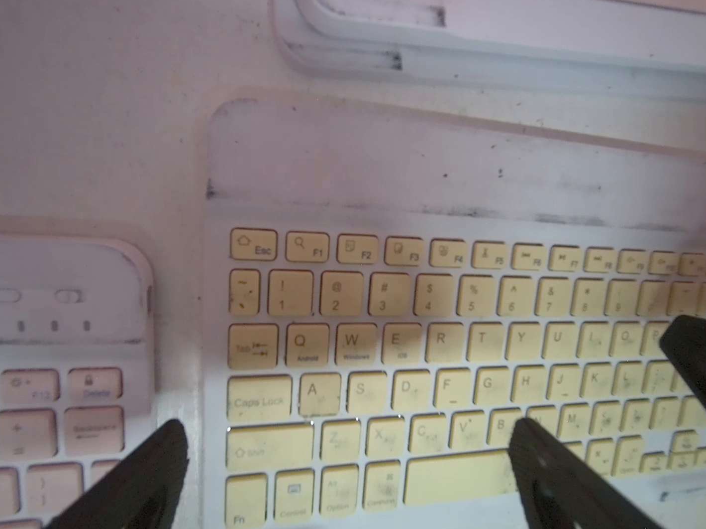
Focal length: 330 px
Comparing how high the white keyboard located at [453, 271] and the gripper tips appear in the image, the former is higher.
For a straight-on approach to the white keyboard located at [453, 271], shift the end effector 3.9 cm right and 2.6 cm up.
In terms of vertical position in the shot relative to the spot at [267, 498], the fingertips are further up.
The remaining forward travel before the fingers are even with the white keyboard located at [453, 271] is 4.5 cm.
